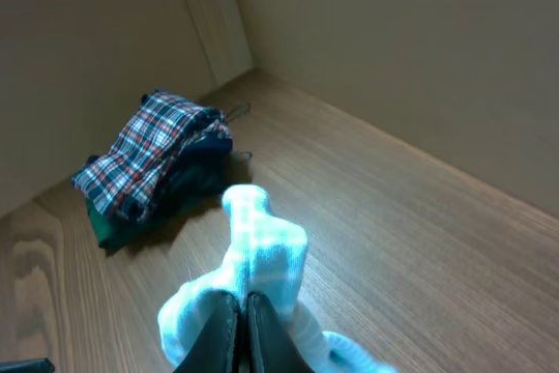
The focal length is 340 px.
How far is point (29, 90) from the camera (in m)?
0.617
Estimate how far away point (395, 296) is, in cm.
38.3
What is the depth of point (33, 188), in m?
0.714
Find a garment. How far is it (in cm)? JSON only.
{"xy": [172, 123], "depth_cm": 52.1}
